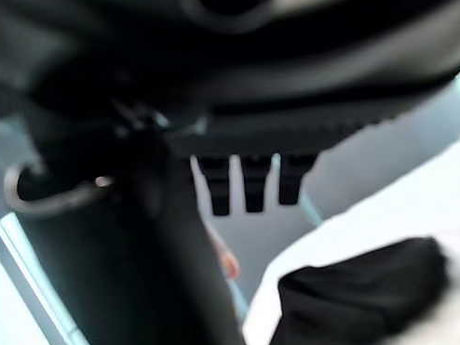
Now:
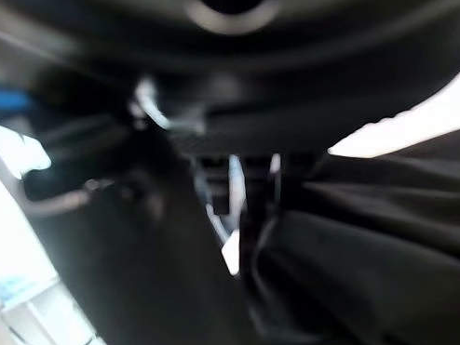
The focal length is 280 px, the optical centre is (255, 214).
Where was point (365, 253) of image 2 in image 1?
[339, 306]
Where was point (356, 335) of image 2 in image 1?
[340, 334]
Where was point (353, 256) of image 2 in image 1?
[335, 307]
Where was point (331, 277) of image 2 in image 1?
[330, 315]
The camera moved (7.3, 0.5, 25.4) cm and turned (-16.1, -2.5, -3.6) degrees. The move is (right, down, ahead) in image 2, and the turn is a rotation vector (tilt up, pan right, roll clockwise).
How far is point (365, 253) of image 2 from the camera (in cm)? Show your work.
Match in image 1: (339, 306)
Lens distortion: small
Without the rotation = (339, 306) rotated by (16.1, 2.5, 3.6) degrees = (344, 230)
Shift in y = 230 − 253 = -23 px
Pixels from centre = 230 − 214 = 16 px
Depth = (focal length × move down − pixels from centre × move ahead) / shift = (280 × 0.5 − 16 × 25.4) / (-23) = (140 − 406.4) / (-23) = -266.4 / (-23) = 11.6 cm
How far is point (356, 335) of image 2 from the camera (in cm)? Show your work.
Match in image 1: (340, 334)
Lens distortion: small
Without the rotation = (340, 334) rotated by (16.1, 2.5, 3.6) degrees = (342, 255)
Shift in y = 255 − 335 = -80 px
Pixels from centre = 255 − 214 = 41 px
Depth = (focal length × move down − pixels from centre × move ahead) / shift = (280 × 0.5 − 41 × 25.4) / (-80) = (140 − 1041.4) / (-80) = -901.4 / (-80) = 11.3 cm
